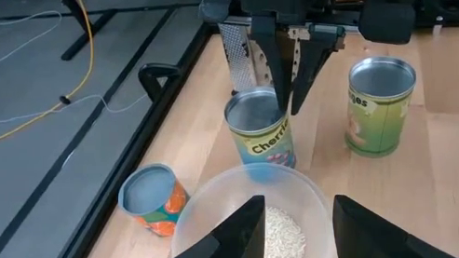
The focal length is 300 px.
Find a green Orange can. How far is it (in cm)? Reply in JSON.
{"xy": [152, 194], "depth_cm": 32.6}
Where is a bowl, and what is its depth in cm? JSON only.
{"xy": [270, 180], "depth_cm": 32.9}
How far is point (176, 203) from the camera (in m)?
0.33
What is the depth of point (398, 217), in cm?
32.0
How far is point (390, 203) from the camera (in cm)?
33.1
